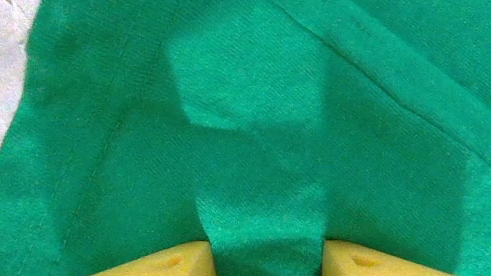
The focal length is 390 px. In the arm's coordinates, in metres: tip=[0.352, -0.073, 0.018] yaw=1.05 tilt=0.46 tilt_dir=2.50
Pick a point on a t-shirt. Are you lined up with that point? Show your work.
T-shirt: pixel (397, 23)
Where the gripper would land: (265, 262)
Offset right in the image ≈ 0.030 m
Offset up in the image ≈ 0.055 m
Image right, in the arm's axes = (cos(yaw), sin(yaw)) = (cos(1.05), sin(1.05)) = (0.498, 0.867)
Image up, in the arm's axes = (-sin(yaw), cos(yaw)) = (-0.867, 0.498)
Move = offset right · image right + offset up · image up = 0.030 · (0.498, 0.867) + 0.055 · (-0.867, 0.498) = (-0.033, 0.053) m
New position = tip + move = (0.352, -0.073) + (-0.033, 0.053) = (0.319, -0.020) m
Length of the move = √((-0.033)² + 0.053²) = 0.062 m
Lined up (within 0.02 m)? 0.062 ≥ 0.02, so no
